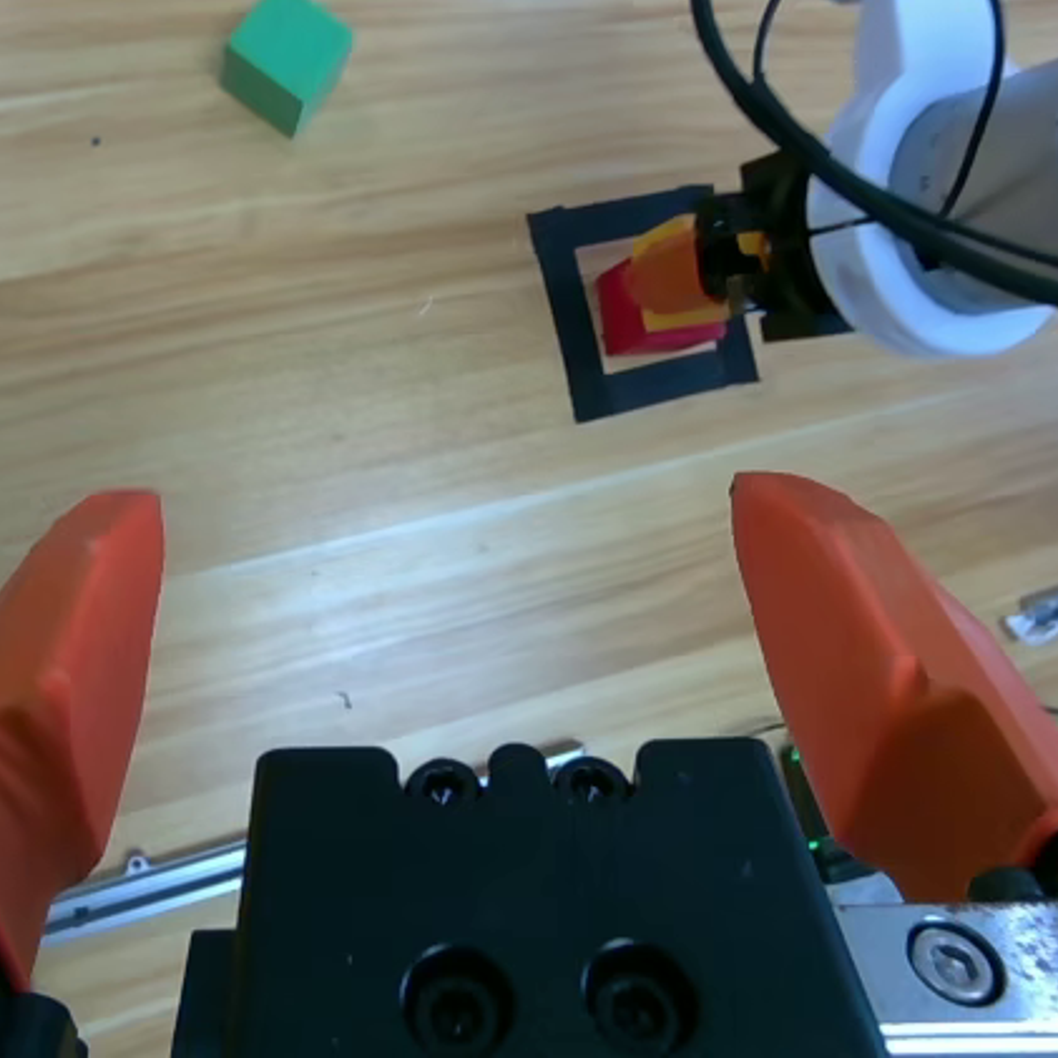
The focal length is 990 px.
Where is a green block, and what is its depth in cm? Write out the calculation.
Location: (287, 51)
Endpoints: (248, 104), (324, 10)
Apparent span = √((324 - 248)² + (104 - 10)²) = 121 px
Physical span ≈ 5.1 cm
Distance from the camera = focal length × physical span / apparent span = 990 × 5.1 / 121 = 41.7 cm
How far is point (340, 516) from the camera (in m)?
0.440
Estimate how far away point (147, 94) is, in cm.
43.7
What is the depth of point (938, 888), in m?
0.101
